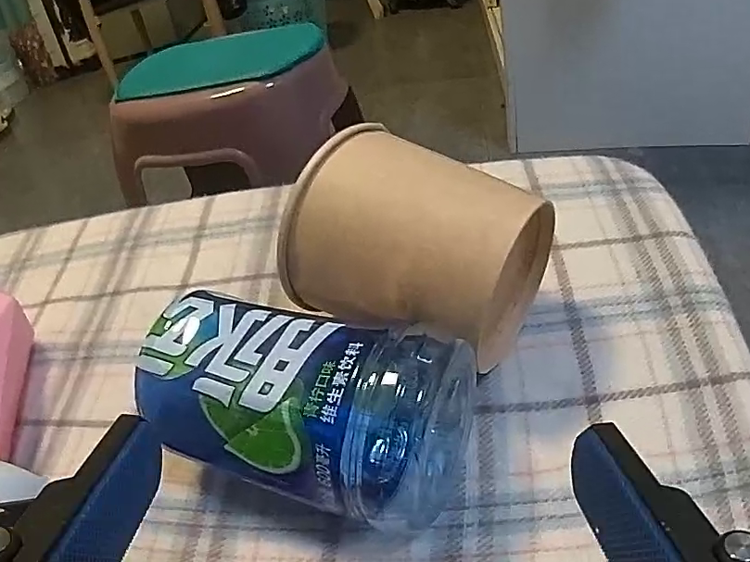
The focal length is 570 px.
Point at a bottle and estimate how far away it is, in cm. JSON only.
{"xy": [350, 420], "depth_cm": 15.7}
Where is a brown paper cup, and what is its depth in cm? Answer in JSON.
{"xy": [392, 232], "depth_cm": 20.7}
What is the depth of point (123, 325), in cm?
30.0
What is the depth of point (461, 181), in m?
0.214
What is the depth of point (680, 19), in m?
0.978
